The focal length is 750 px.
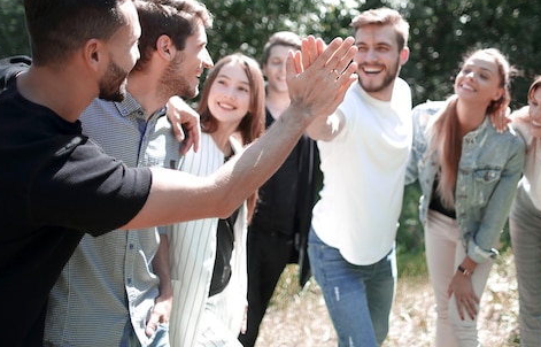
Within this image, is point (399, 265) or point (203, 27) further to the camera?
point (399, 265)

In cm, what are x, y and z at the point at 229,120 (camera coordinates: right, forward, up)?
(-20, 362, 26)

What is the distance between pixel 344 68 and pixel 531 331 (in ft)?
8.50

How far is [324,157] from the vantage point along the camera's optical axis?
376 cm

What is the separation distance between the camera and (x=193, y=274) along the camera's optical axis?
9.72ft

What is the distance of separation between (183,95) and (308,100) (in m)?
0.75

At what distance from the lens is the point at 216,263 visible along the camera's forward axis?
332 centimetres

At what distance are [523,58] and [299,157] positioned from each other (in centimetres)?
589

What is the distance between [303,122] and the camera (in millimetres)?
2171

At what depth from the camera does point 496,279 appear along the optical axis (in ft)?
21.1

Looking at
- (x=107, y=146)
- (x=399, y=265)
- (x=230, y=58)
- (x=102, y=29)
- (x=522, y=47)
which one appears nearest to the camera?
(x=102, y=29)

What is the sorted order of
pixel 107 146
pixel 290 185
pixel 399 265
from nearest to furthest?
pixel 107 146 → pixel 290 185 → pixel 399 265

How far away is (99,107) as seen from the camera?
2522mm

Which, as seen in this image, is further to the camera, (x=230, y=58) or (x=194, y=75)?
(x=230, y=58)

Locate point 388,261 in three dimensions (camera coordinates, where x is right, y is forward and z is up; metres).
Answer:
(0.61, 3.88, -0.46)

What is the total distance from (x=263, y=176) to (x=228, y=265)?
133cm

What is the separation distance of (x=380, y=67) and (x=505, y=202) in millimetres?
965

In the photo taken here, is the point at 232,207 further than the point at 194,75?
No

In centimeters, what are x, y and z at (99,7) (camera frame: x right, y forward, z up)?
(-46, 200, 44)

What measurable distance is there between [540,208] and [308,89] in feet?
7.86

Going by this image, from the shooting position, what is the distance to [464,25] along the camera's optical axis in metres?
10.4

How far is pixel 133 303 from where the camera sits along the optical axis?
2491 mm

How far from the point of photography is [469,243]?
12.7ft
